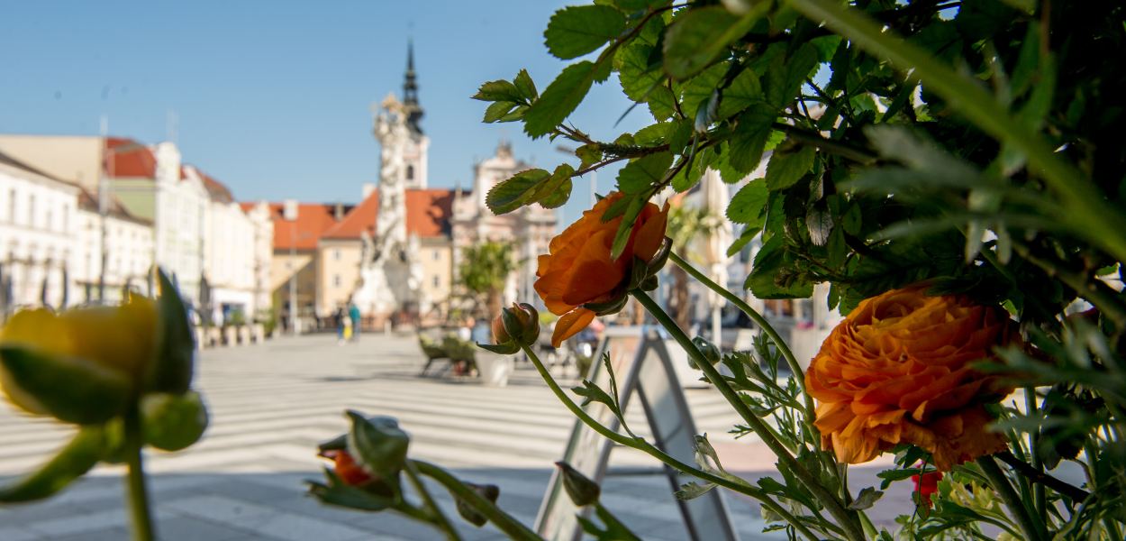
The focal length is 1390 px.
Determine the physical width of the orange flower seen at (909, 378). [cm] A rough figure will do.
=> My estimate is 7 cm.
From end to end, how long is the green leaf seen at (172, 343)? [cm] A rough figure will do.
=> Best guess, 4 cm.
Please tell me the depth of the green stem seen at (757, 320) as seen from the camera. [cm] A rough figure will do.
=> 47 cm from the camera.
